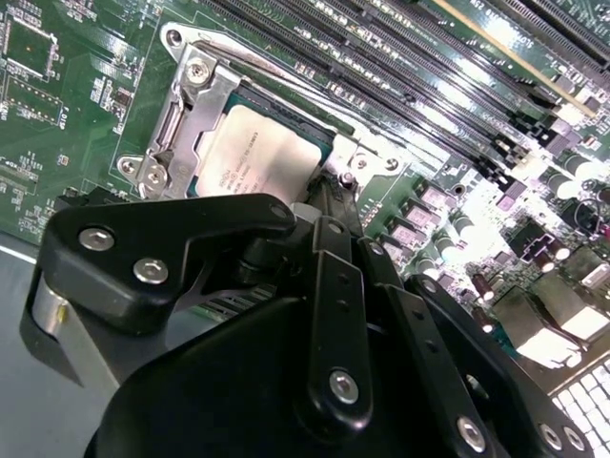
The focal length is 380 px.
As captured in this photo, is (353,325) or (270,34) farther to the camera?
(270,34)

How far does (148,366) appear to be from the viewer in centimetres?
6.1

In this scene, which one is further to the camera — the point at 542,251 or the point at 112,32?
the point at 542,251

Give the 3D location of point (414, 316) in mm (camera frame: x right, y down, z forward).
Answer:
(28, 23, 95)

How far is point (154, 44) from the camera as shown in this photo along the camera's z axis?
0.443 ft

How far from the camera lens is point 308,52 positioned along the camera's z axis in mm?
133

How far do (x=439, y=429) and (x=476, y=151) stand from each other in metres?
0.116

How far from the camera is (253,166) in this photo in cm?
14.9

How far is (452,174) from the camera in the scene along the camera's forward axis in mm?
158

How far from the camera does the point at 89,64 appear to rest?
5.47 inches

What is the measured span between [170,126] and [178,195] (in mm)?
29

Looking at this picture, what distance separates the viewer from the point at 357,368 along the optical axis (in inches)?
2.77

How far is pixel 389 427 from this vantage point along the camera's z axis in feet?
0.228

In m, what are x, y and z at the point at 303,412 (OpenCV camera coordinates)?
(0.000, 0.031, 0.063)

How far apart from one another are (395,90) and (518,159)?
0.173ft

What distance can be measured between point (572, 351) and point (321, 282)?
0.145 meters

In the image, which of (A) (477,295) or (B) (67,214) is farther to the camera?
(A) (477,295)

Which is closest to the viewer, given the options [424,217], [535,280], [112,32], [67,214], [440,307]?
[67,214]

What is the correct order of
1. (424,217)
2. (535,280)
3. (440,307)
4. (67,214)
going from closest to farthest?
(67,214) < (440,307) < (424,217) < (535,280)

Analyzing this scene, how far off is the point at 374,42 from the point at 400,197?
0.064m

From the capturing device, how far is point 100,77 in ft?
0.463

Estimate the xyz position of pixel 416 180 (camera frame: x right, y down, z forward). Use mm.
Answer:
(48, -19, 160)

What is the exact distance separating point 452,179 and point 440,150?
0.050 feet
